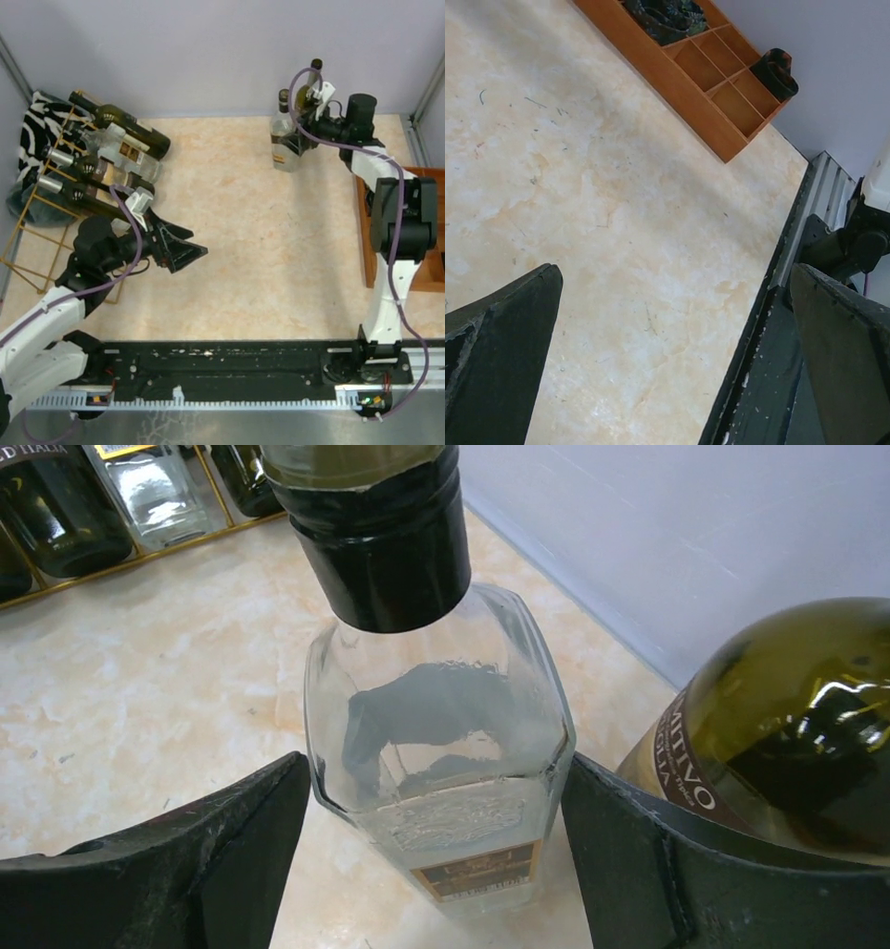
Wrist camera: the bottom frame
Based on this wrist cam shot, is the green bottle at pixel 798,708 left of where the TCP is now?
nope

